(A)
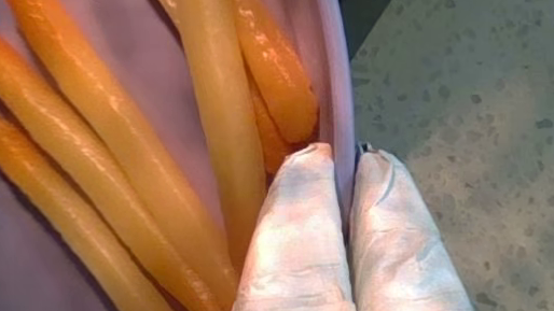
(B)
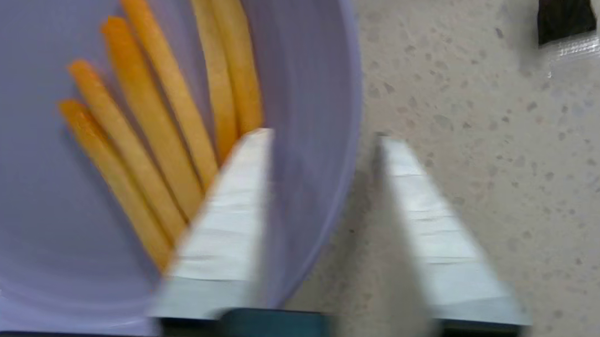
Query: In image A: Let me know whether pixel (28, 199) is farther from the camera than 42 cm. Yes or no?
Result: No
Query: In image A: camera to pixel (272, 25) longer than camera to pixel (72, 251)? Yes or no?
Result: No
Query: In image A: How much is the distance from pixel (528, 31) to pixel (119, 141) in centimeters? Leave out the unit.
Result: 10.4
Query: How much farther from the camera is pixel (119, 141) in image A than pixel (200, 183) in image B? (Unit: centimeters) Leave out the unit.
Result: 2.3
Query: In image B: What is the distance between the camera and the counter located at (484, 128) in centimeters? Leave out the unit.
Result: 12.6
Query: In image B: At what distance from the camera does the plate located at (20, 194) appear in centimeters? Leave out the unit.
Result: 14.5
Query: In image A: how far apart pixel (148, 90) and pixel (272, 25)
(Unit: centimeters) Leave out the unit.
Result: 3.6
